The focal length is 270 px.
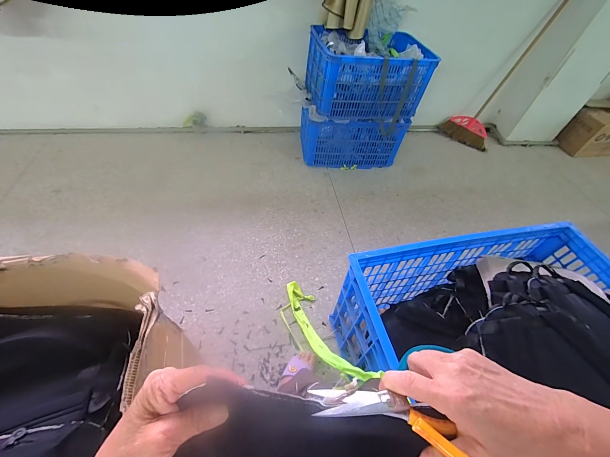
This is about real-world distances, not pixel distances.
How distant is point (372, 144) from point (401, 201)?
403mm

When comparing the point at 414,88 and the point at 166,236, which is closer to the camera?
the point at 166,236

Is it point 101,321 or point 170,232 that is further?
point 170,232

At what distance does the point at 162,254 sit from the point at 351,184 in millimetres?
1140

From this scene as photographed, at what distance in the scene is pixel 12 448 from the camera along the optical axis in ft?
1.328

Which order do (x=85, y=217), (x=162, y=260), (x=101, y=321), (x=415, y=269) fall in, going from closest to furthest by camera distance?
1. (x=101, y=321)
2. (x=415, y=269)
3. (x=162, y=260)
4. (x=85, y=217)

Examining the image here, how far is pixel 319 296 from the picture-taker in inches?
46.95

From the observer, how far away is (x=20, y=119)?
5.503 ft

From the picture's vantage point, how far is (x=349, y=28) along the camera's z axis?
1404 mm

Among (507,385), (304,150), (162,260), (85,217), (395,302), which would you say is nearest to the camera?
(507,385)

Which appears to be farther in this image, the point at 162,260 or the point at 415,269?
the point at 162,260

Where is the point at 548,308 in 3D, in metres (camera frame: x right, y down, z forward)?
(0.676, 0.221, 0.757)

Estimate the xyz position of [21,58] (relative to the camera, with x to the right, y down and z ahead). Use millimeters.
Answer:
(-1580, -947, 1518)

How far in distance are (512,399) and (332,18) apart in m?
1.663

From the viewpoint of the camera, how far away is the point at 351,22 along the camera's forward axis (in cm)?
138.9

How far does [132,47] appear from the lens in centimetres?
167.4

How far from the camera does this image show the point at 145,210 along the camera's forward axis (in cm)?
144.9

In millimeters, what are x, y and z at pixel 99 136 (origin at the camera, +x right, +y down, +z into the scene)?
(-1405, -626, 1860)

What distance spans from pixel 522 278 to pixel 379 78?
3.572ft

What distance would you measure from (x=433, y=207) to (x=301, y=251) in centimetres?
85.7

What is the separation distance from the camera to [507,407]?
20.9 centimetres

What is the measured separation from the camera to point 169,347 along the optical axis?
570 mm

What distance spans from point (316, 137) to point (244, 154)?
497 mm
